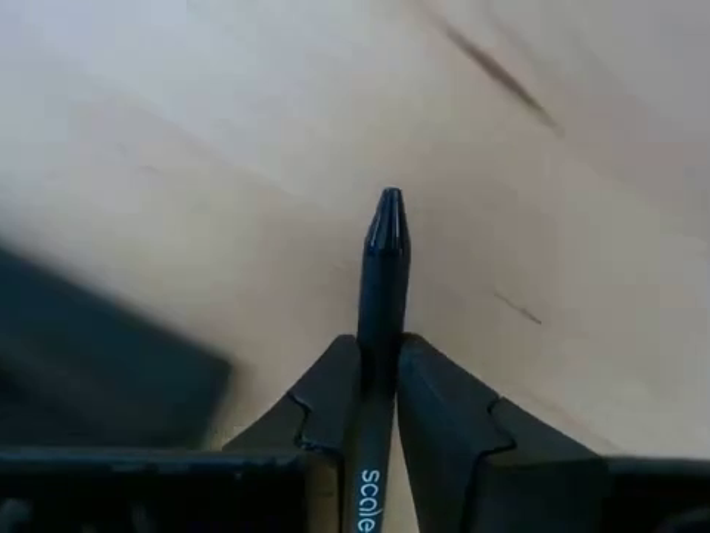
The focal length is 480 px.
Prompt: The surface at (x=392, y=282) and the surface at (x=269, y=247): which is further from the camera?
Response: The surface at (x=269, y=247).

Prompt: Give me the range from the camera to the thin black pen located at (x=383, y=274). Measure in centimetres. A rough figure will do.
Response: 10 centimeters.

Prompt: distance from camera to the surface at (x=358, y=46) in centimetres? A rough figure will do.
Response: 11 centimeters.

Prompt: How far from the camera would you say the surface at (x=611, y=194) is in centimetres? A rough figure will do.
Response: 11 centimeters.

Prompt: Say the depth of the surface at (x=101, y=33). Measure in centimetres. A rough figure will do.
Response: 12 centimeters.

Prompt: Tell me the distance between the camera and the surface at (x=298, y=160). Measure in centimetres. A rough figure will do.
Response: 12 centimeters.

